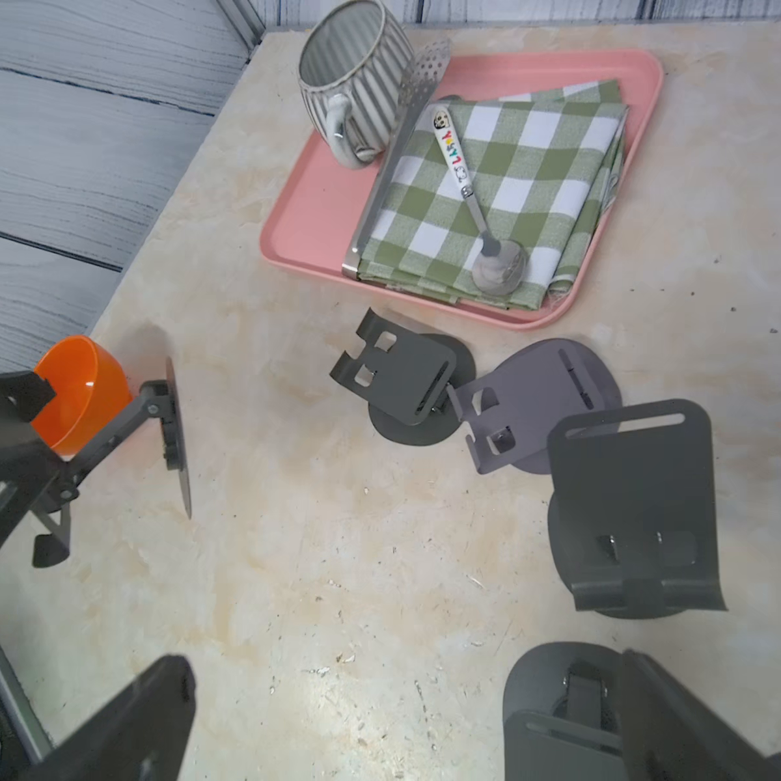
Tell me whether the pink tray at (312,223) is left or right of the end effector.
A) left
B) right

A) left

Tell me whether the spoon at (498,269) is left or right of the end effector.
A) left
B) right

B) right

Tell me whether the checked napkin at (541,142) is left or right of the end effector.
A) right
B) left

A) right

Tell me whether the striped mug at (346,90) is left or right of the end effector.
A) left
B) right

A) left

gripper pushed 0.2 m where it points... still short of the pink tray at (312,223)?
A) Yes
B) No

A) Yes

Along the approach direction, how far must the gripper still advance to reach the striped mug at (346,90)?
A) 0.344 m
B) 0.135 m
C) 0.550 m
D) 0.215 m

A) 0.344 m

